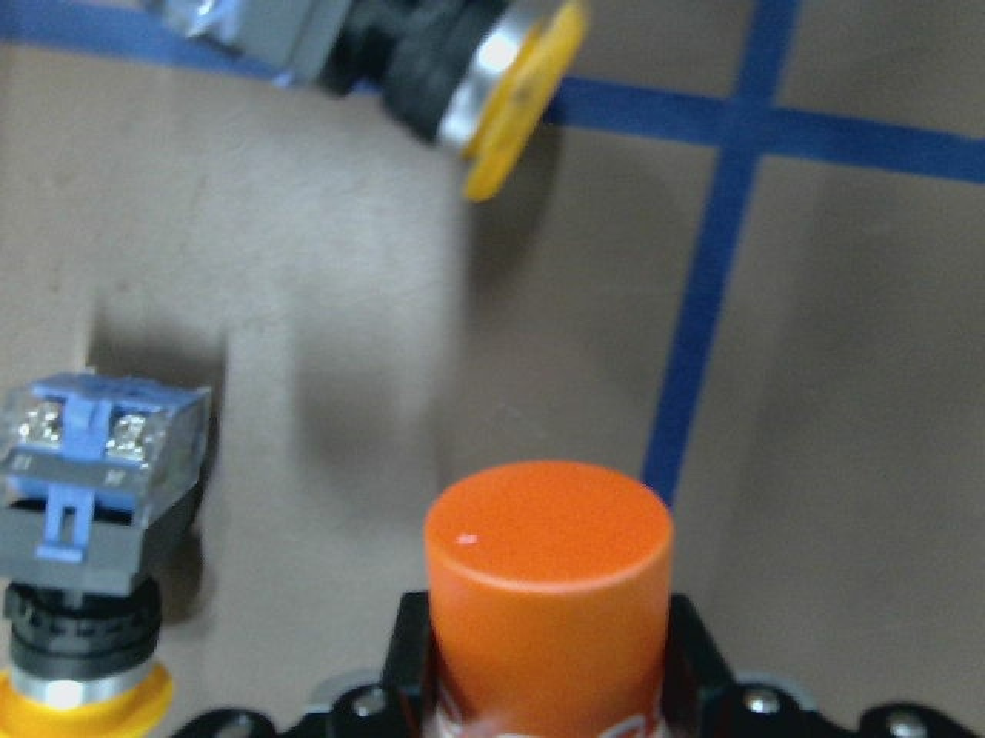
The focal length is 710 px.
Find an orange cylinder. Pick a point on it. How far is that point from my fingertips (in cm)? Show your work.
Where the fingertips would meet: pixel (551, 627), depth ≈ 16.0 cm
Orange cylinder: pixel (548, 552), depth ≈ 12.2 cm
Ahead = object depth - fingertip depth = 12.2 - 16.0 = -3.8 cm
Right of the fingertips ≈ -0.3 cm
Down from the fingertips ≈ -2.7 cm
Distance = √(ahead² + right² + down²) = √((-3.8)² + (-0.3)² + (-2.7)²) = 4.7 cm
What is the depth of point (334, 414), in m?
0.17
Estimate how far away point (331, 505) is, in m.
0.18
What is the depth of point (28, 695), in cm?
14.6
